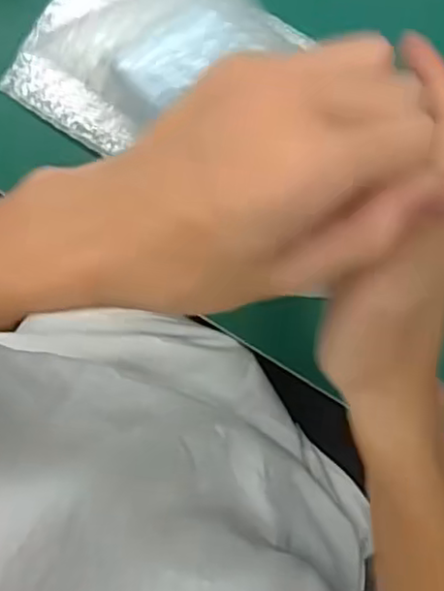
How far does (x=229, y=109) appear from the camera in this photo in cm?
20.6

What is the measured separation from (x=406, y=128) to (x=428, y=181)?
0.069 feet

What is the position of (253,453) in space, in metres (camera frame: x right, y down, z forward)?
(0.023, 0.109, 0.464)

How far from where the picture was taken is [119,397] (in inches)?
17.56

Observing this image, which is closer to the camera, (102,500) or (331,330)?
(331,330)

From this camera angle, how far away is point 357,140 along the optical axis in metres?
0.188

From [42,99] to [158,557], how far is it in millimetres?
269

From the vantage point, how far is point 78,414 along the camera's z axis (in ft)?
1.334

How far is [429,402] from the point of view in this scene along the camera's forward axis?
0.280 m

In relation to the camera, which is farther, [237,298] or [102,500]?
[102,500]

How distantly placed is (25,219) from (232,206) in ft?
0.267

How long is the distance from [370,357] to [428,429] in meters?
0.053

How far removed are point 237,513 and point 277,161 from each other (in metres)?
0.306

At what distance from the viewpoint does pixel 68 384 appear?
43.2cm

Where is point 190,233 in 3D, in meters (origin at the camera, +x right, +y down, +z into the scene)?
(-0.010, -0.020, 0.205)

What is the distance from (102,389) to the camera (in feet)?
1.460

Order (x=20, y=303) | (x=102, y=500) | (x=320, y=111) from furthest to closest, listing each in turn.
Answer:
(x=102, y=500) > (x=20, y=303) > (x=320, y=111)

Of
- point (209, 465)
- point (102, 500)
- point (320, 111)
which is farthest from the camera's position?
point (209, 465)

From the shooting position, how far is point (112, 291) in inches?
8.74

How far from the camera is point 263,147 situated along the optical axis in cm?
19.3

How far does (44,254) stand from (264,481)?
0.291 m

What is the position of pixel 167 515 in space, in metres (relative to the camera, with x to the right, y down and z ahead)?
(-0.028, 0.116, 0.364)

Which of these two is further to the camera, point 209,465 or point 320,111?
point 209,465
